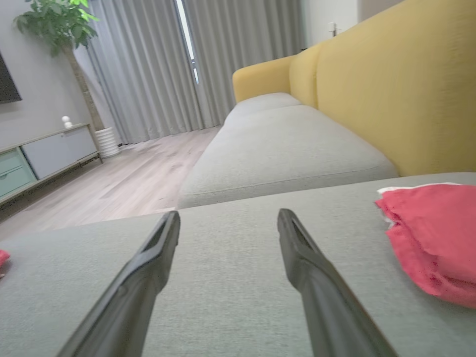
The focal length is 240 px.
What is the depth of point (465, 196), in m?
0.246
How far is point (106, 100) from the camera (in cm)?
368.6
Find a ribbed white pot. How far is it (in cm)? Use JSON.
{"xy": [109, 149], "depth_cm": 317.9}
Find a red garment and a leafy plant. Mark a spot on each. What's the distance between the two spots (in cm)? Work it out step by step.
Red garment: pixel (464, 233), depth ≈ 20.3 cm
Leafy plant: pixel (56, 20), depth ≈ 251.1 cm
Difference across the image ≈ 278.0 cm
Depth difference = 251.1 - 20.3 = 230.8 cm
Straight-line distance = √(difference across the image² + depth difference²) = √(278.0² + 230.8²) = 361.3 cm
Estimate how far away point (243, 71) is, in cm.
262.0
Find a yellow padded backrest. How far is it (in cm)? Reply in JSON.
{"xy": [431, 71], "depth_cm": 45.1}
